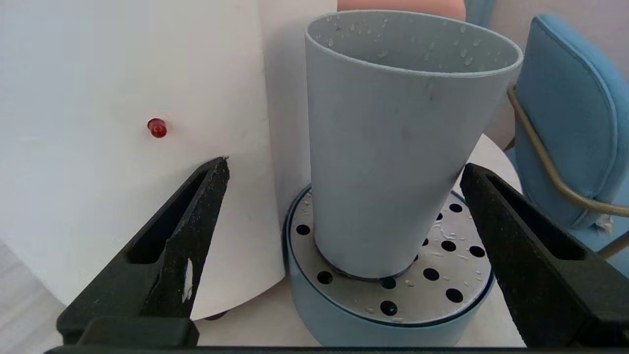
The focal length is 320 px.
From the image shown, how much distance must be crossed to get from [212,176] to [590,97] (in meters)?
0.708

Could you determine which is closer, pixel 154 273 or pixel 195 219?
pixel 154 273

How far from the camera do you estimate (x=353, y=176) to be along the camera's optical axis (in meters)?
0.116

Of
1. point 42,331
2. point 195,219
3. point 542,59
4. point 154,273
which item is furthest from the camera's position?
point 542,59

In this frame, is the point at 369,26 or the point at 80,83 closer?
the point at 80,83

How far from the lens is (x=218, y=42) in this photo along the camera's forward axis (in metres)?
0.111

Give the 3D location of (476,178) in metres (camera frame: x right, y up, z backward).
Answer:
(0.062, 0.001, -0.121)

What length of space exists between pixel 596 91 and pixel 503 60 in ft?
2.011

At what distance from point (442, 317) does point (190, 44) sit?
0.516 ft

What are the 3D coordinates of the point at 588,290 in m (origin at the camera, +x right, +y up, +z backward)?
(0.064, -0.025, -0.073)

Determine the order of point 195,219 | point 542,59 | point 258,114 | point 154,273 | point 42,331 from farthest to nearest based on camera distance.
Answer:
point 542,59 > point 42,331 > point 258,114 > point 195,219 > point 154,273

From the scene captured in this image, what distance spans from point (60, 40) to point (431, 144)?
0.389ft

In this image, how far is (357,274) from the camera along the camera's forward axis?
160mm

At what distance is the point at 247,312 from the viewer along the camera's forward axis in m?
0.205

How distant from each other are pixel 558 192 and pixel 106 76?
838mm

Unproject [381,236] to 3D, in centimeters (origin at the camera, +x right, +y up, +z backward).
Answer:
(2.9, -2.3, -13.6)

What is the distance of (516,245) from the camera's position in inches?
3.69

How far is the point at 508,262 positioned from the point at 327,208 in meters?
0.070

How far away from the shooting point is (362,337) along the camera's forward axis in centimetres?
15.5

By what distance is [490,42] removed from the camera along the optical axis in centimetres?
11.7

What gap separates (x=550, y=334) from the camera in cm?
7.9

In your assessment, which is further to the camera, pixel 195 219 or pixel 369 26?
pixel 369 26

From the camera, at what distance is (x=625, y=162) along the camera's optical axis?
524mm
